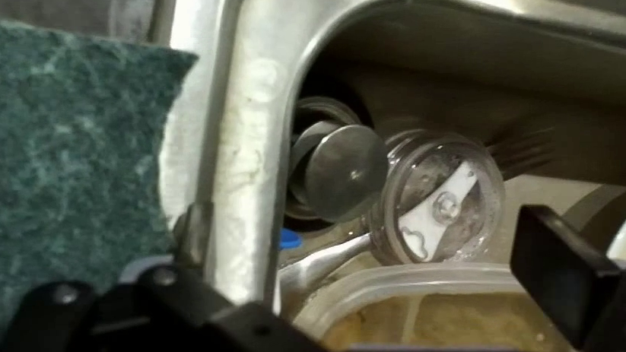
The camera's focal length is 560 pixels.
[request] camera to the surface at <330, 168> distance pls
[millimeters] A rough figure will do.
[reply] 274
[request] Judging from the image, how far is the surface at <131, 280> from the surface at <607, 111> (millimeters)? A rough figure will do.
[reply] 318
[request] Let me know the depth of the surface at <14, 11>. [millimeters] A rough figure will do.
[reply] 146
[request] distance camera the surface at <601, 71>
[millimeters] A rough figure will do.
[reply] 266
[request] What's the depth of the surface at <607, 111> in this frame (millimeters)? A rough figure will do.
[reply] 353
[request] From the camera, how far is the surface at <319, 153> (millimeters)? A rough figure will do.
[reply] 266
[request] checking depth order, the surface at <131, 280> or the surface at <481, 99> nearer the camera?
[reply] surface at <131, 280>
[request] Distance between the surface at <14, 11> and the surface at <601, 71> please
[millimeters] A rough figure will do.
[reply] 244
